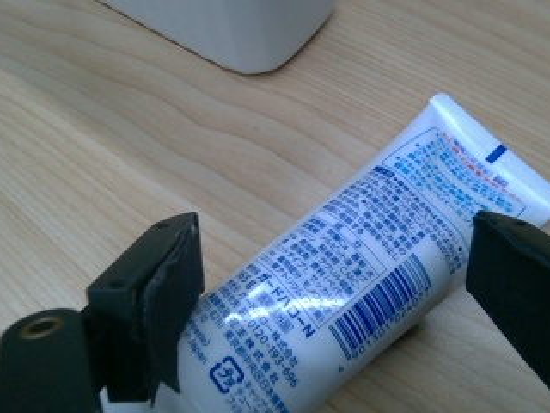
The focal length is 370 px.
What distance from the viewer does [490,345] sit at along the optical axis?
4.48 inches

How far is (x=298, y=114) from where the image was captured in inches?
6.15

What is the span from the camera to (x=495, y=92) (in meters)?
0.153

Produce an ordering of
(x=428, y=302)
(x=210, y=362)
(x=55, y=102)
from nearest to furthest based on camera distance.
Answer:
1. (x=210, y=362)
2. (x=428, y=302)
3. (x=55, y=102)

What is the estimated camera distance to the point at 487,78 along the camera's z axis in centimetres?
15.6

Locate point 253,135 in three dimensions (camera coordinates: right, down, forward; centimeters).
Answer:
(-0.8, -2.9, 15.4)

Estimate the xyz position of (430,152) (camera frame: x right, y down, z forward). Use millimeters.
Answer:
(43, -15, 101)

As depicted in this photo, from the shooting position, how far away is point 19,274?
5.42 inches

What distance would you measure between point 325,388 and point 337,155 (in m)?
0.087

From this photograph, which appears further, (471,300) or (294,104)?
(294,104)

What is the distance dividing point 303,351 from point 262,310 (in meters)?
0.013

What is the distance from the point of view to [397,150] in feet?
0.332

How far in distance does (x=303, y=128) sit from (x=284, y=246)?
6.9 centimetres

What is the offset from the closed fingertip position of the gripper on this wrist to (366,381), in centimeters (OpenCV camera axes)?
(1.1, 4.7, 0.2)

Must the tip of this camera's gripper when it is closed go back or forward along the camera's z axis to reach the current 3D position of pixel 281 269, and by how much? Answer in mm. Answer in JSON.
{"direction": "back", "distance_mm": 17}

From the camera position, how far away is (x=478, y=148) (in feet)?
0.342

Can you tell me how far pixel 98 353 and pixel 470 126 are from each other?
0.110m

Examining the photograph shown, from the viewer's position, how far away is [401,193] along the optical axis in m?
0.107

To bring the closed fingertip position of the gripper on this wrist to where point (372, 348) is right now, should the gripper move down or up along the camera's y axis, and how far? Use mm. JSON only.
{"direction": "down", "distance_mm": 30}

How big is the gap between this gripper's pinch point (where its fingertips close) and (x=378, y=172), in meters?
0.022

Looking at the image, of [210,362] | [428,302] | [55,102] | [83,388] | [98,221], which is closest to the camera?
[83,388]

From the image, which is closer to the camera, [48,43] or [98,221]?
[98,221]

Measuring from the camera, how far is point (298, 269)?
0.306 ft

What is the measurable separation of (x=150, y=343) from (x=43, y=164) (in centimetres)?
12.3

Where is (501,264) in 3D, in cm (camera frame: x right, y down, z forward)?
(4.8, 1.2, 7.5)

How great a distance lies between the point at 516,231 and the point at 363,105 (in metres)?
0.095

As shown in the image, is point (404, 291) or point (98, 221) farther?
point (98, 221)
